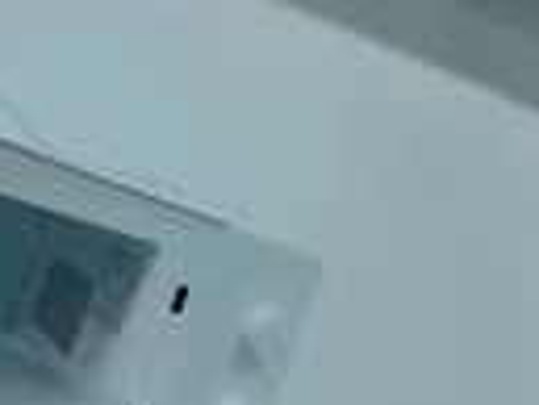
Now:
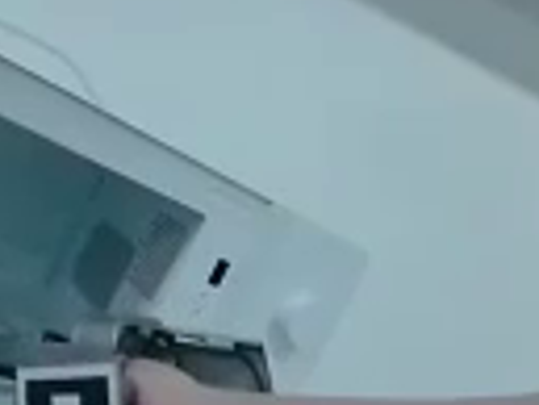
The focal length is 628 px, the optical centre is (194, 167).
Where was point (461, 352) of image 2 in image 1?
[427, 343]
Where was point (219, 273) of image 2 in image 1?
[180, 299]
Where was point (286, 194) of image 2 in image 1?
[236, 209]
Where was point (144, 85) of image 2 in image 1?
[83, 116]
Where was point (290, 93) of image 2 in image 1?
[230, 109]
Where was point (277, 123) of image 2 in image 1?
[220, 139]
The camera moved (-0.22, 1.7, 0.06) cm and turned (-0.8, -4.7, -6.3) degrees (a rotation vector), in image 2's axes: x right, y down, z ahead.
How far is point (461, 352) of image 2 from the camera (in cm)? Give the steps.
Match in image 1: (427, 343)
Lens distortion: too large to triangulate
Depth by eye ≈ 78.1 cm
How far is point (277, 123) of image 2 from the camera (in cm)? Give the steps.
Match in image 1: (220, 139)
Lens distortion: small
With the camera's turn undone = (220, 139) rotated by (0.8, 4.7, 6.3) degrees = (275, 136)
Parallax in y = 136 − 123 = 13 px
Pixels from centre = 136 − 167 = -31 px
Depth = (focal length × move down − pixels from centre × move ahead) / parallax = (628 × 1.7 − (-31) × 0.06) / 13 = (1067.6 − (-1.86)) / 13 = 1069.46 / 13 = 82.3 cm
